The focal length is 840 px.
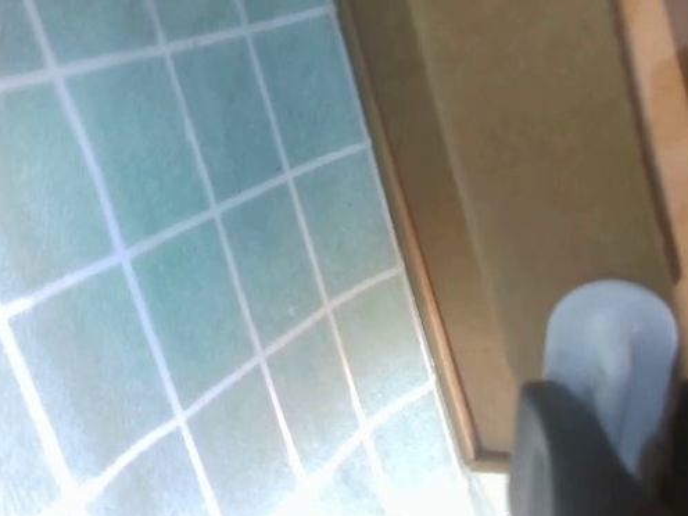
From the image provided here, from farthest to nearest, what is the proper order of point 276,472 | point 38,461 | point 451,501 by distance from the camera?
point 451,501 > point 276,472 > point 38,461

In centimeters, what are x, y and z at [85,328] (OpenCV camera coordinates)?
(-6.7, 1.8, 21.3)

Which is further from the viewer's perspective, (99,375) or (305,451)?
(305,451)

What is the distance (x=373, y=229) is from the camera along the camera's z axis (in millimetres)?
325

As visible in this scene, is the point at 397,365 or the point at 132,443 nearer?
the point at 132,443

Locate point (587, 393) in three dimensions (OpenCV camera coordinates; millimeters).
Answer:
(34, 19, 121)

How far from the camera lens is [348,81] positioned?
322mm

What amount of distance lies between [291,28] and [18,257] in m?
0.14

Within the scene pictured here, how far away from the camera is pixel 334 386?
29.3cm

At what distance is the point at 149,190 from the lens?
0.774ft

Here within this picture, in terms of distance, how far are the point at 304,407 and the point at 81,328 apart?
9.2 cm

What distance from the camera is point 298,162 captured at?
292 millimetres

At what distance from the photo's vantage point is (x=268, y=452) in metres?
0.26

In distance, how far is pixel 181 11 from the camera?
0.26 meters

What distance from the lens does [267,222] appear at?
0.901 ft

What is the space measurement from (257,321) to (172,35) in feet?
0.30

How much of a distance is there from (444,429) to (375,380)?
52mm

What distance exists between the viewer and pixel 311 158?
0.978 feet

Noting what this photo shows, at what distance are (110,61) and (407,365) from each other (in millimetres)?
166

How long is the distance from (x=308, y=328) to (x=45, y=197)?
107mm

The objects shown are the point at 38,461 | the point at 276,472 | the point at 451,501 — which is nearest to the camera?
the point at 38,461

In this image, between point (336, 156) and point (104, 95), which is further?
point (336, 156)

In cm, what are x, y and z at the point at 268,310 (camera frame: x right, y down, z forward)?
(-2.4, 1.7, 27.0)
